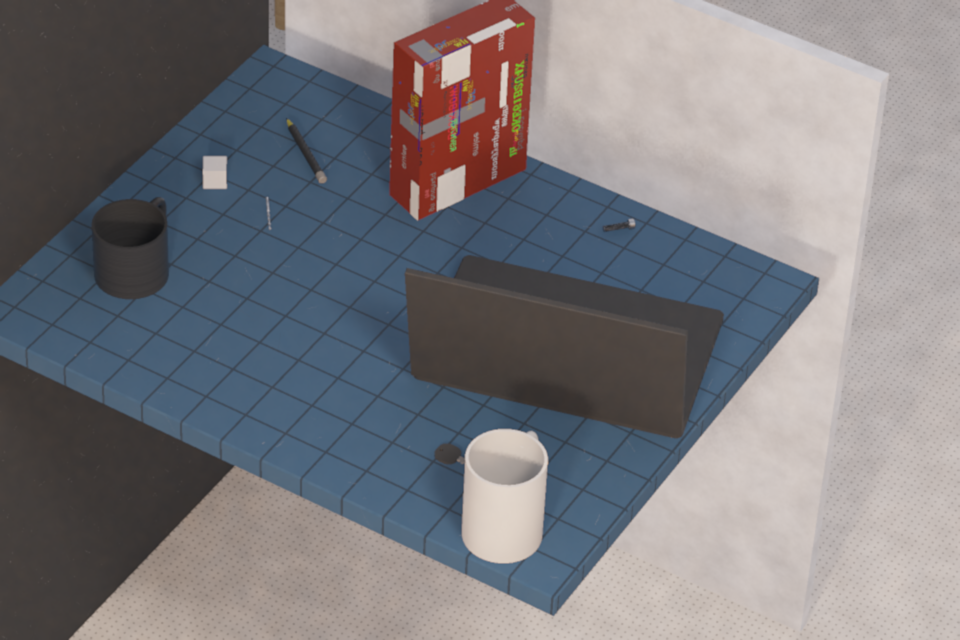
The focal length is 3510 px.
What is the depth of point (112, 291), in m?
4.005
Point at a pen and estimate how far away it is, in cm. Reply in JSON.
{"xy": [306, 152], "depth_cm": 419.5}
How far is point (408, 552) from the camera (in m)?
4.665
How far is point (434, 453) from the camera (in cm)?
383.8
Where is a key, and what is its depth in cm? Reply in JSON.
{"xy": [448, 454], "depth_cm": 383.8}
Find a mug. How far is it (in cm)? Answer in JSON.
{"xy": [504, 495], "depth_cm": 365.7}
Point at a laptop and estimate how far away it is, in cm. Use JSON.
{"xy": [560, 343], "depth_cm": 378.8}
